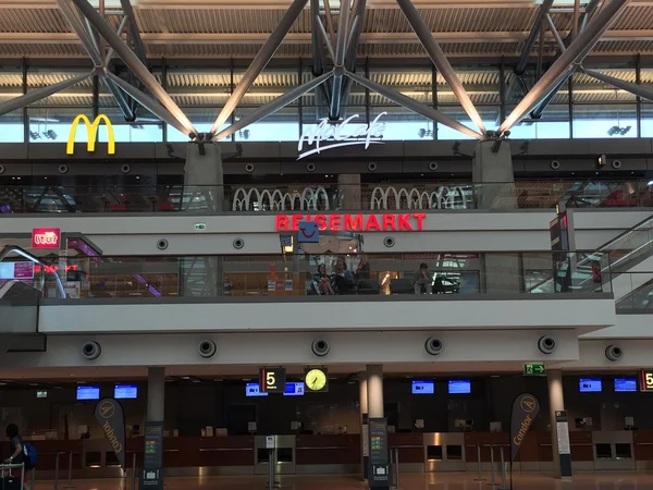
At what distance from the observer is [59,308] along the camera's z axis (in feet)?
43.9

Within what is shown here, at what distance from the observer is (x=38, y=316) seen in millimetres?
13320

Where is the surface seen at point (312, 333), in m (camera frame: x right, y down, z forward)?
(-0.24, 1.59, 14.00)

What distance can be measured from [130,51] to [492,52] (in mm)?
12577

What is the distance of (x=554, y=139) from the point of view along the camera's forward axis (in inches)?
1019

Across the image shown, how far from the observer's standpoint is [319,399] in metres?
23.0

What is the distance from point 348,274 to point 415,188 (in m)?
8.62

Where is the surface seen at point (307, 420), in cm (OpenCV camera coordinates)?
(-56, 515, 2286)

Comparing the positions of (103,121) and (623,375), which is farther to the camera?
(103,121)

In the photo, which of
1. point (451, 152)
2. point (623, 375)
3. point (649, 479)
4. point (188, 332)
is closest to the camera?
point (188, 332)

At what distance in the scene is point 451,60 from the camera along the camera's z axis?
26484 millimetres

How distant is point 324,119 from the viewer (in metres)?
25.7

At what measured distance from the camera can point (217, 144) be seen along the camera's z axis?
2425 centimetres

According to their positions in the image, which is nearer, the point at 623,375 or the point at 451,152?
the point at 623,375

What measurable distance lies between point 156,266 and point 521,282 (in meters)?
6.53

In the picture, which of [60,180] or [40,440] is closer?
[40,440]

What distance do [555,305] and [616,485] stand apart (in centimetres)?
494

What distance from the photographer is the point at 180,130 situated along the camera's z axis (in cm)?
2248

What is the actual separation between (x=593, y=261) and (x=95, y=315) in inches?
349

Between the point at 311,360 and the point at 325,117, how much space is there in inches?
553

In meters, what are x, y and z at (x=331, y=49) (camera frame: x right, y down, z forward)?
(0.13, -5.37, 21.45)

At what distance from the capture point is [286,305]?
13516 millimetres

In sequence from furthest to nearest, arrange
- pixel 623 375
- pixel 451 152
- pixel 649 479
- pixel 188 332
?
1. pixel 451 152
2. pixel 623 375
3. pixel 649 479
4. pixel 188 332
